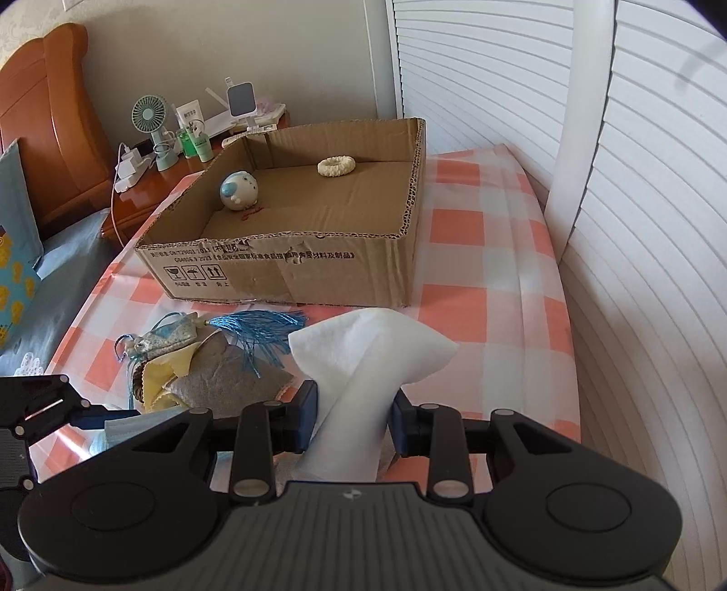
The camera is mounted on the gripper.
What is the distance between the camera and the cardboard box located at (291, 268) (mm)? 258
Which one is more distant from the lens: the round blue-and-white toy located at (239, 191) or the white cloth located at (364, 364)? round blue-and-white toy
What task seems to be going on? Sorting items into a box
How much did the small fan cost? Can't tell from the photo.
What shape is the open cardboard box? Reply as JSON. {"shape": "rectangular"}
